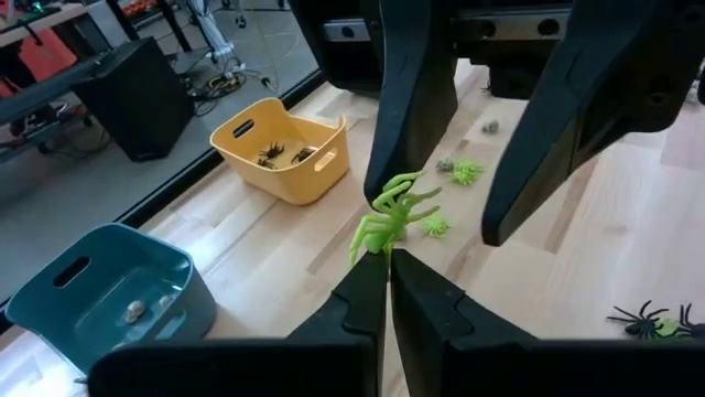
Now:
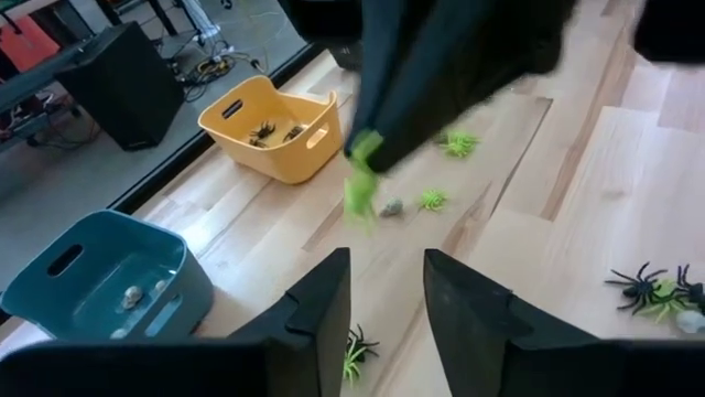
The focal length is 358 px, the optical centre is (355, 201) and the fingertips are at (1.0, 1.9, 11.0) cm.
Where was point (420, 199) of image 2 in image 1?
[424, 226]
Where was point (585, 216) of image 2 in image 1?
[587, 250]
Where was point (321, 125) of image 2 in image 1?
[330, 148]
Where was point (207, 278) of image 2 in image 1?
[211, 295]
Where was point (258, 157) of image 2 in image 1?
[266, 177]
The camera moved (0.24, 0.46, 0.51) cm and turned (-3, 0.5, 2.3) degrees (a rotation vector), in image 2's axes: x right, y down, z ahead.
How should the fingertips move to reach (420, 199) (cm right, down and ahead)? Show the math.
Match in image 1: (424, 226)
Lens distortion: small
Corrected for the turn = (424, 226) rotated by (3, -0.5, -2.3) degrees = (421, 204)
Parallax in y = 204 - 199 = 5 px, too small to triangulate
Depth: about 31.9 cm
Right of the camera = (x - centre x) * depth / focal length = (420 - 355) * 31.9 / 358 = 5.8 cm
Down from the camera = (y - centre y) * depth / focal length = (199 - 201) * 31.9 / 358 = -0.2 cm
From the fingertips = (right, down, depth) - fingertips = (5.8, -0.2, 31.9) - (1.0, 1.9, 11.0) = (4.8, -2.1, 20.9) cm
Would closing now pinch that exact spot? no
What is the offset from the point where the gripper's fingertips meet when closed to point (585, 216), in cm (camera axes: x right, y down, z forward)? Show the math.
Match in image 1: (587, 250)
Lens distortion: small
Corrected for the turn = (587, 250) rotated by (3, -0.5, -2.3) degrees = (583, 222)
Parallax in y = 222 - 216 = 6 px, too small to triangulate
Depth: about 26.8 cm
Right of the camera: about 17.4 cm
Down from the camera: about 1.1 cm
From the fingertips = (right, down, depth) - fingertips = (17.4, 1.1, 26.8) - (1.0, 1.9, 11.0) = (16.4, -0.8, 15.8) cm
Would closing now pinch that exact spot? no
